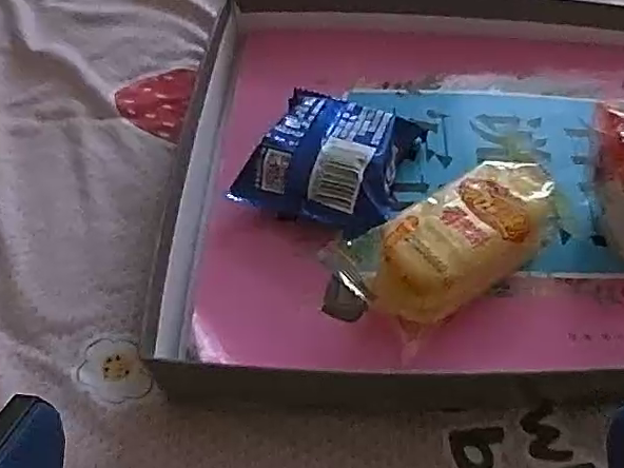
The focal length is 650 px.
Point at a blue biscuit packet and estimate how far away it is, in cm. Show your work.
Position in the image: (325, 162)
Endpoints: (261, 140), (392, 182)
Size in pixels = sqrt((392 - 261)^2 + (182 - 140)^2) = 138 px
Actual size ≈ 6.0 cm
Distance = focal length * actual size / size in pixels = 650 * 6.0 / 138 = 28.3 cm
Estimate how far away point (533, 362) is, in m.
0.25
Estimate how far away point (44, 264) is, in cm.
27.4
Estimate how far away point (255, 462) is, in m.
0.23
